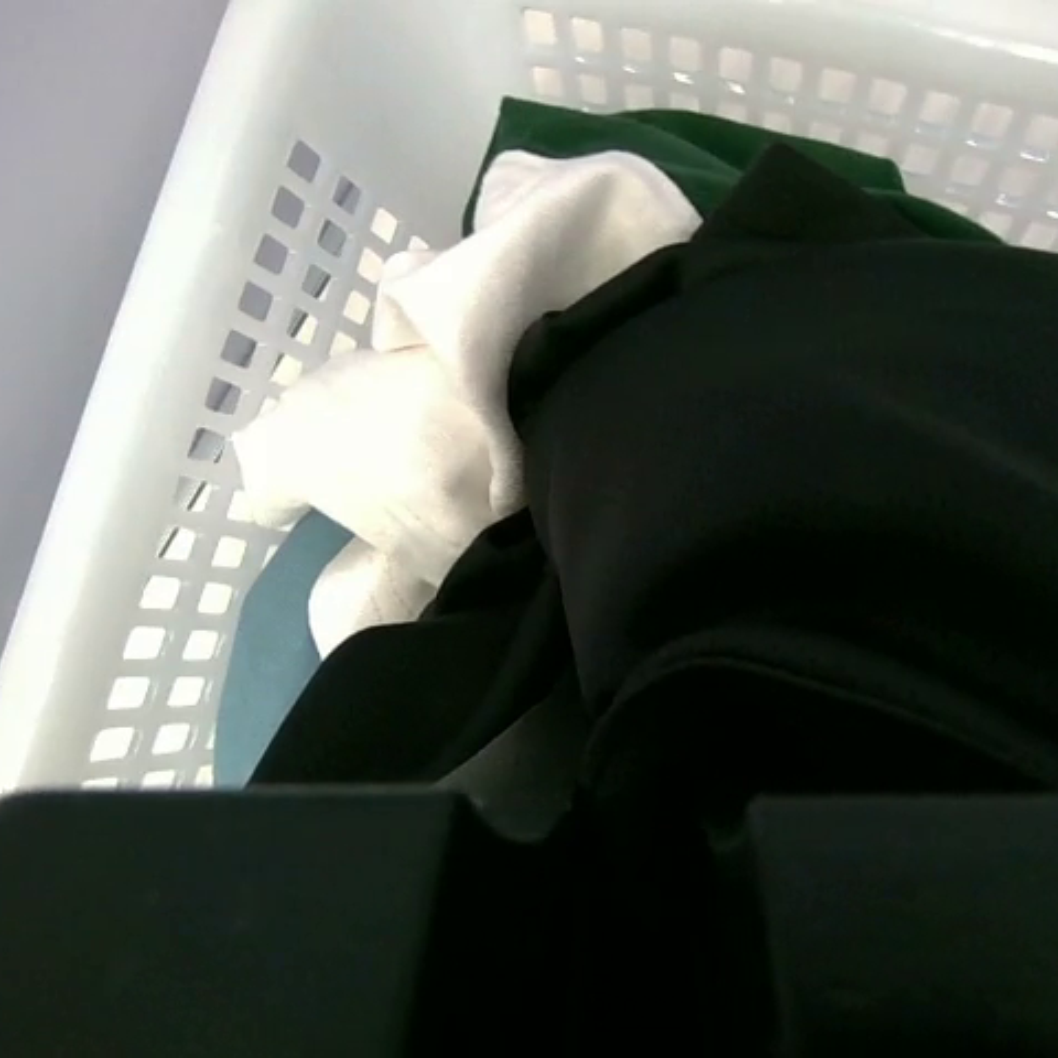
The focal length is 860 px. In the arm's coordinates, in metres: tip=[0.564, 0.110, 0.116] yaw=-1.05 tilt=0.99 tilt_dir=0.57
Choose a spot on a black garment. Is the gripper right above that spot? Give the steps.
Black garment: at (942, 508)
Spot straight below the gripper: (647, 648)
Offset right in the picture ≈ 0.032 m
Offset up in the picture ≈ 0.013 m
Picture right, in the arm's axes = (cos(yaw), sin(yaw)) = (cos(-1.05), sin(-1.05)) = (0.498, -0.867)
Picture up, in the arm's axes = (-sin(yaw), cos(yaw)) = (0.867, 0.498)
Move = offset right × picture right + offset up × picture up = 0.032 × (0.498, -0.867) + 0.013 × (0.867, 0.498) = (0.027, -0.021) m
New position = tip + move = (0.564, 0.110) + (0.027, -0.021) = (0.591, 0.089) m
Length of the move = √(0.027² + (-0.021)²) = 0.034 m
Lined up (within 0.02 m)? 0.034 ≥ 0.02, so no
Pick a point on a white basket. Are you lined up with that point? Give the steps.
White basket: at (159, 419)
Spot straight below the gripper: (647, 648)
Offset right in the picture ≈ -0.095 m
Offset up in the picture ≈ 0.043 m
Picture right, in the arm's axes = (cos(yaw), sin(yaw)) = (cos(-1.05), sin(-1.05)) = (0.498, -0.867)
Picture up, in the arm's axes = (-sin(yaw), cos(yaw)) = (0.867, 0.498)
Move = offset right × picture right + offset up × picture up = -0.095 × (0.498, -0.867) + 0.043 × (0.867, 0.498) = (-0.010, 0.104) m
New position = tip + move = (0.564, 0.110) + (-0.010, 0.104) = (0.554, 0.214) m
Length of the move = √((-0.010)² + 0.104²) = 0.104 m
Lined up (within 0.02 m)? 0.104 ≥ 0.02, so no
